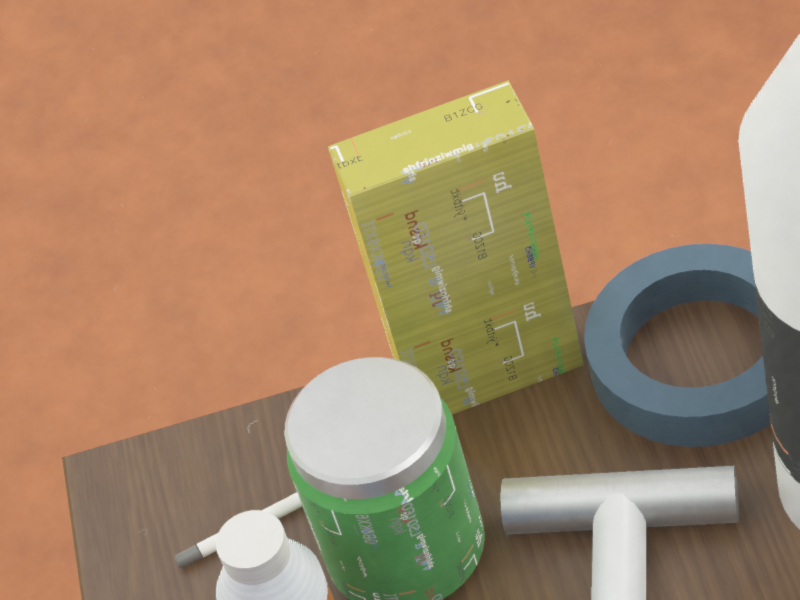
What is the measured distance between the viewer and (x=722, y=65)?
221.3cm

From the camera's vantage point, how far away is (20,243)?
224.2 cm

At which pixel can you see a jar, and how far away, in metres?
(384, 481), 0.976 metres

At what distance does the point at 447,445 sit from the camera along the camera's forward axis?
100.0 cm

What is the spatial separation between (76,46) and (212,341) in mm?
486

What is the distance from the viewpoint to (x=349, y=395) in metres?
1.007

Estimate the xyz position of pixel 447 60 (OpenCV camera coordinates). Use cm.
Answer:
(4.9, -24.8, 229.7)

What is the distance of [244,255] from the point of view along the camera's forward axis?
2.169 metres

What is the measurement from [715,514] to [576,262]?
1.053 meters

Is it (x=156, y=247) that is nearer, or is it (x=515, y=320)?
(x=515, y=320)

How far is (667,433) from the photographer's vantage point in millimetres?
1079

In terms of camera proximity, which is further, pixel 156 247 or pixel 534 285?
pixel 156 247

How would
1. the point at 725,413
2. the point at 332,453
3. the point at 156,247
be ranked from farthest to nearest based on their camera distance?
the point at 156,247
the point at 725,413
the point at 332,453

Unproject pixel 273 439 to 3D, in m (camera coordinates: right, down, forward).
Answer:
(-0.065, 0.071, 1.137)

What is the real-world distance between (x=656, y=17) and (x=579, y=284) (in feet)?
1.193

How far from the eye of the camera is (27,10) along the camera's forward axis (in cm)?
248.6

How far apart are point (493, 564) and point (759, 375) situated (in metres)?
0.158

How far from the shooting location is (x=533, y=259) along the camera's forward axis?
1063 mm
